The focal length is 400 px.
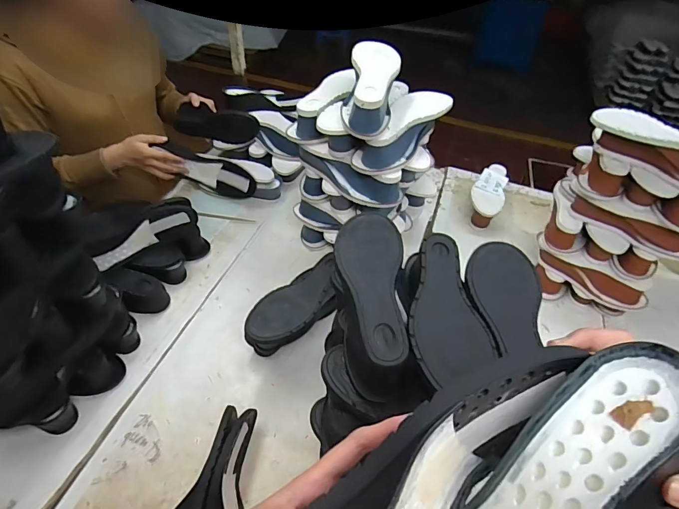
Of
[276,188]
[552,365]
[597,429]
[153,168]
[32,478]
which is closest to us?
[597,429]

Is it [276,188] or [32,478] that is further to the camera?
[276,188]

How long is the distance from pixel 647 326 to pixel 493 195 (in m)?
0.478

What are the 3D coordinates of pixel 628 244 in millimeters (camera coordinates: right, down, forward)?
(600, -21, 827)

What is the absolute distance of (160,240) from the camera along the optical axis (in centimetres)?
87.1

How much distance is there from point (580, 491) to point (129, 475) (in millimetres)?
676

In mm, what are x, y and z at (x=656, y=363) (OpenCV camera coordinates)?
(174, 60, 219)

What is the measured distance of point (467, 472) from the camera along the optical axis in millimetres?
268

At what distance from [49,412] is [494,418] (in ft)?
2.255

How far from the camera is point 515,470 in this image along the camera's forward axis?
240 millimetres

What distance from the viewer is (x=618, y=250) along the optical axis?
838 millimetres

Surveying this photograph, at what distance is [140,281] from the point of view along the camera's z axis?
796mm

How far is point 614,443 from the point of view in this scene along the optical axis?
210 mm

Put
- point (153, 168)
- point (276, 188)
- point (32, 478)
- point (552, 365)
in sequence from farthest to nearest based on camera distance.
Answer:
point (276, 188) → point (153, 168) → point (32, 478) → point (552, 365)

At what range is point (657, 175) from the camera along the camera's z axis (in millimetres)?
744

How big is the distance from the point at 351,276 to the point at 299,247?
506 millimetres

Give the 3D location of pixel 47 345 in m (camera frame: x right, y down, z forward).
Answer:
(-0.426, 0.133, 0.583)

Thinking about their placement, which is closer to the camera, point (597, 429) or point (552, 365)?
point (597, 429)

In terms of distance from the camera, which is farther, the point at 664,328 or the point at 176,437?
the point at 664,328

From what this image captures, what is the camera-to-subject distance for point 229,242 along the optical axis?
99.2 cm

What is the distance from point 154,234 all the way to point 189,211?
0.087m

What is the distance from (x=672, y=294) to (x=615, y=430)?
3.278ft

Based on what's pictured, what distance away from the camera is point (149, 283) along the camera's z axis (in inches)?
31.79
